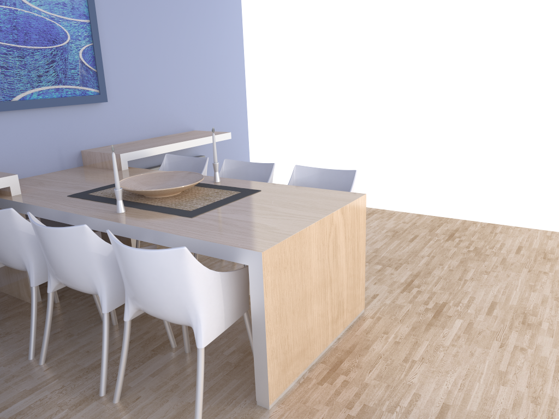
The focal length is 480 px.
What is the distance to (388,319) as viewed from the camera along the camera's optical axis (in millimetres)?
2764

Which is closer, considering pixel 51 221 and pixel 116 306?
pixel 116 306

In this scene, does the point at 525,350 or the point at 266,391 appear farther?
the point at 525,350

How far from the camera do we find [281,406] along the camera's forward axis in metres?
2.08

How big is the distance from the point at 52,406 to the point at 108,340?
1.18ft

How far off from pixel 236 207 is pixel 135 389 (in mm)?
989

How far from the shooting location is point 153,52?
426 cm

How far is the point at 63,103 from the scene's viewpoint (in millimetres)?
3530

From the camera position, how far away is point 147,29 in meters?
4.18

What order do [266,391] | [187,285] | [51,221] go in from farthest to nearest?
[51,221] > [266,391] > [187,285]

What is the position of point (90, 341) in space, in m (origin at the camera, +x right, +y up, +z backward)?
(-1.03, -0.72, -2.65)

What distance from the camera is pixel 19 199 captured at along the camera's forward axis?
2828mm

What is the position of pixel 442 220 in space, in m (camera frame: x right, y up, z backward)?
(1.51, -0.10, -4.48)

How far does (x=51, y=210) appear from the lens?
2604 mm

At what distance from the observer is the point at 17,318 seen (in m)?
2.93

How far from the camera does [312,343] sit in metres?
2.33

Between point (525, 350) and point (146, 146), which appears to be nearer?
point (525, 350)

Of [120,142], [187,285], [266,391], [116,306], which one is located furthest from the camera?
[120,142]

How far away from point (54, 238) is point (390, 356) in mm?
1678

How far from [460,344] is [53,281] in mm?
2078

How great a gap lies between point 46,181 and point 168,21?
6.38ft

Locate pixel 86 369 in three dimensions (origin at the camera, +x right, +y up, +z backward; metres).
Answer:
(-0.96, -0.79, -2.40)

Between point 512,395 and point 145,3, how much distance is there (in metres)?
3.92
